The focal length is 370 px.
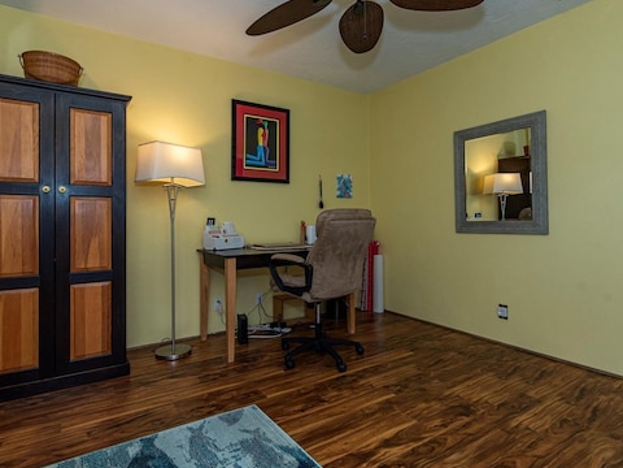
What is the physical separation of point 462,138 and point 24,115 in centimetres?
326

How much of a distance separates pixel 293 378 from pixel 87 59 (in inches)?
110

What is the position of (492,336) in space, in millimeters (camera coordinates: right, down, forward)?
(1534, 861, 3153)

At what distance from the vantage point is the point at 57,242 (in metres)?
2.29

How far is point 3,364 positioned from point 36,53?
1871mm

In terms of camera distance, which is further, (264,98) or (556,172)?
(264,98)

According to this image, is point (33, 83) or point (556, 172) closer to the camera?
point (33, 83)

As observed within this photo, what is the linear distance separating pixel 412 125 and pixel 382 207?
0.94 m

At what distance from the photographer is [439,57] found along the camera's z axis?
131 inches

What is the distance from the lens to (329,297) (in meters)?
2.68

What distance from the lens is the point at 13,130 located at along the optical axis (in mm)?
2164

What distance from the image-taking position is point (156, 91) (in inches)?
121

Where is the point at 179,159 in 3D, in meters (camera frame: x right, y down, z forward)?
(-0.98, -0.56, 2.75)

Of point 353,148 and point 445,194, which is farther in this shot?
point 353,148

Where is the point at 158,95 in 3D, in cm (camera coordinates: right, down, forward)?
(-128, -116, 308)

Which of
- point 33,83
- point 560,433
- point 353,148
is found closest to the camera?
point 560,433

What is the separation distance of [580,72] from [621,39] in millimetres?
260

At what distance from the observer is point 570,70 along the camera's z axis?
2592mm

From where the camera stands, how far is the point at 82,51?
2.77 meters

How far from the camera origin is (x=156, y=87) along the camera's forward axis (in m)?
3.07

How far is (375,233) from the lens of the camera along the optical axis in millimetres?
4283

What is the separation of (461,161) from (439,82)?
834 millimetres

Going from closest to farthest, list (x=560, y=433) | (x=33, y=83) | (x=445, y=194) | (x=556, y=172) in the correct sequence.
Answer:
(x=560, y=433)
(x=33, y=83)
(x=556, y=172)
(x=445, y=194)
